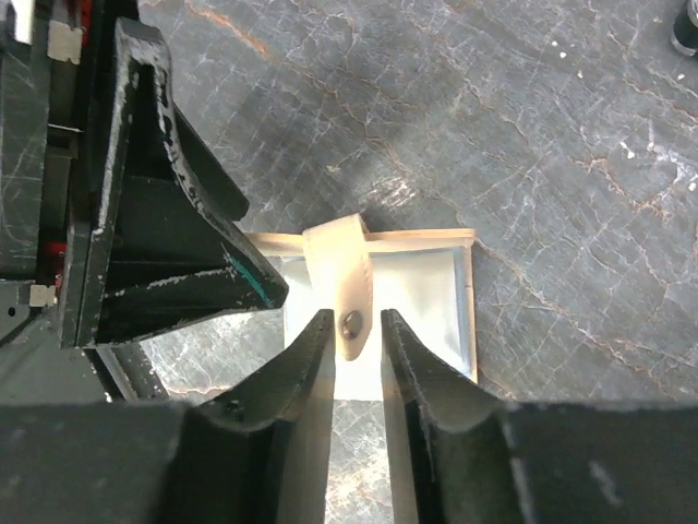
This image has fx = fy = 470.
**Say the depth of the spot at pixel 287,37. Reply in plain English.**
Roughly 27.2 centimeters.

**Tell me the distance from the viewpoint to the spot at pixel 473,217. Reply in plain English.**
Maybe 24.3 centimeters.

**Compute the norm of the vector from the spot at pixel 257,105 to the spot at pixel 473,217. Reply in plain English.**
I'd say 14.0 centimeters.

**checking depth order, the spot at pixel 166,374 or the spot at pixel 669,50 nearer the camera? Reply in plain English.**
The spot at pixel 669,50 is closest.

